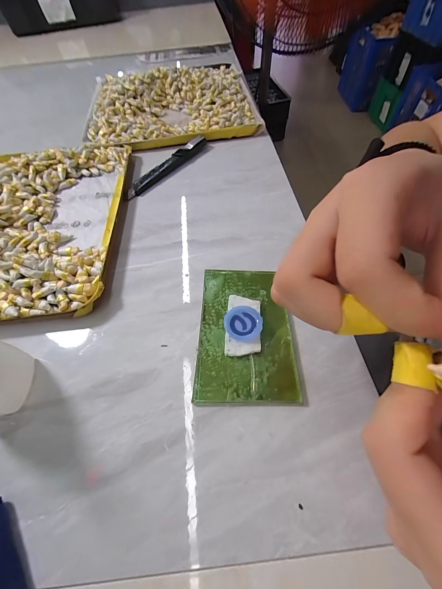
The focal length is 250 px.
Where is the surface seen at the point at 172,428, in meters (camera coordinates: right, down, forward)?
(-0.030, 0.084, 0.155)

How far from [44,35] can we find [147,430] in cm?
98.3

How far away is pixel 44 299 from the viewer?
19.5 cm

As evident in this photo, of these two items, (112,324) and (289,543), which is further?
(112,324)

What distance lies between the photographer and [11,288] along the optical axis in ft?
0.651

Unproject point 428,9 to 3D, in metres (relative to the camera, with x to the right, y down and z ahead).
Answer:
(1.035, -1.421, 1.236)

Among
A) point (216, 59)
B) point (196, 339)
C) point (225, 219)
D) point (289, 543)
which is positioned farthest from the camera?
point (216, 59)

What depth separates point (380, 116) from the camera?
1650mm

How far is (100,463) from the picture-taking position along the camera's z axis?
0.483ft

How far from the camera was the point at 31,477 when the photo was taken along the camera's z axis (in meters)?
0.145

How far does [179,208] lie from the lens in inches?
10.31

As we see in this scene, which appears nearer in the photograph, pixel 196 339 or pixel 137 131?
pixel 196 339

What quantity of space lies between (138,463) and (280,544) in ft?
0.281

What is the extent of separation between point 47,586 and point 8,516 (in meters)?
0.041

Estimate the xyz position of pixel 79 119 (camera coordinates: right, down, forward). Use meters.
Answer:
(-0.329, -0.406, 0.577)

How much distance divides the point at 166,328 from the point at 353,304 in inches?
5.36

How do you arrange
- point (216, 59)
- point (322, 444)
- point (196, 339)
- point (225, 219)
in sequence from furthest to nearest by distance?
point (216, 59), point (225, 219), point (196, 339), point (322, 444)

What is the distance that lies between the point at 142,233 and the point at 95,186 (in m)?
0.098

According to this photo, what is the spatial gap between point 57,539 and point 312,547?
0.132 m

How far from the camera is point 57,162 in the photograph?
0.294 m

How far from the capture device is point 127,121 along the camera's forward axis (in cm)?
33.2

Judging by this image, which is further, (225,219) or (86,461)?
(225,219)

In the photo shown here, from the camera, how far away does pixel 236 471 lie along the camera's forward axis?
143 millimetres
